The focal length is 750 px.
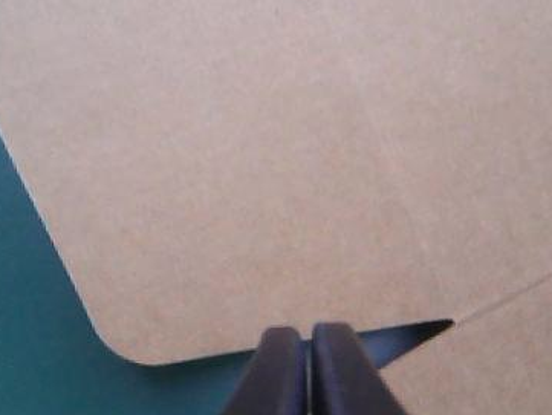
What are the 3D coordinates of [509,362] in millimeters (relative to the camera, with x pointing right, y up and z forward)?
(84, -55, 271)

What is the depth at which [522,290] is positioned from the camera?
277 mm

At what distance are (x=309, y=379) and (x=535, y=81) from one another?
0.742 ft

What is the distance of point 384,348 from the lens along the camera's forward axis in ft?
0.89

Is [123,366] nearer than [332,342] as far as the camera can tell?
No

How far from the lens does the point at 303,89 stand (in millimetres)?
285

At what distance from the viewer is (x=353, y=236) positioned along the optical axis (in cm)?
27.6

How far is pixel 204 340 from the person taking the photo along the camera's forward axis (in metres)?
0.27

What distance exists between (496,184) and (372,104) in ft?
0.18

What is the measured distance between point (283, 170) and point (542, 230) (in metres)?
0.10

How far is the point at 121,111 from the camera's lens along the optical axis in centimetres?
28.0

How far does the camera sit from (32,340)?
0.27 meters

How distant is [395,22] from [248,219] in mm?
97

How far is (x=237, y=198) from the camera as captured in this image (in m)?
0.28

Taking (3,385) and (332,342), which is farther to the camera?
(3,385)

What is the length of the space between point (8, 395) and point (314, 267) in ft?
0.37

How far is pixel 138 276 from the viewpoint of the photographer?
270 millimetres

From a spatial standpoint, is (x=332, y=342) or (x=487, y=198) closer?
(x=332, y=342)

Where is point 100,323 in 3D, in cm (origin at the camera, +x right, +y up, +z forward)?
(-6.1, -4.0, 26.7)

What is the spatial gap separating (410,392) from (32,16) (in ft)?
0.64

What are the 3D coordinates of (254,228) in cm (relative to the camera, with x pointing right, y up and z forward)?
(-0.8, -0.8, 27.4)
